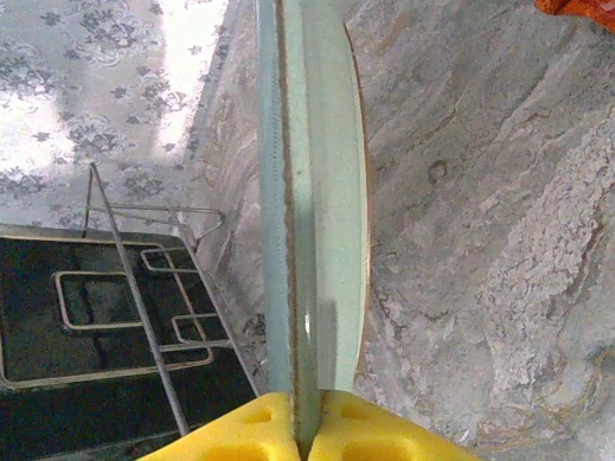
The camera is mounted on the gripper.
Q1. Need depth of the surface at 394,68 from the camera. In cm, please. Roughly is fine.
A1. About 28 centimeters.

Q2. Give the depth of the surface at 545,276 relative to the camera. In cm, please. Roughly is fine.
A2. About 21 centimeters.

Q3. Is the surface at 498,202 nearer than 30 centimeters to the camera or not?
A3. Yep.

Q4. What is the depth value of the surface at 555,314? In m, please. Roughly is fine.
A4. About 0.21 meters.

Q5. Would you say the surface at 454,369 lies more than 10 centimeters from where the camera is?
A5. Yep.

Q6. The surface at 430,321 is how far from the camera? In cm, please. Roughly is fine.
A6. About 26 centimeters.

